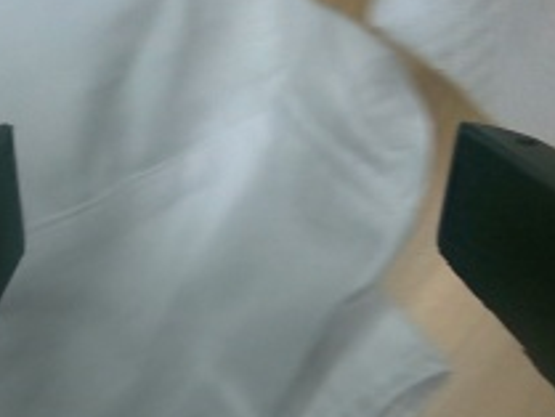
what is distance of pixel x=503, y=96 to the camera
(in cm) 20
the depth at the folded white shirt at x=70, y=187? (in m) 0.18
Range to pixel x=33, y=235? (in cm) 18
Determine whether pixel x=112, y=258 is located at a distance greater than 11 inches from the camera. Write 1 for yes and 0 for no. 0
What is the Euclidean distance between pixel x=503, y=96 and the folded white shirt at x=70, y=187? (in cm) 15
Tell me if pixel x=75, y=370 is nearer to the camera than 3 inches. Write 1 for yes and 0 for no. 0
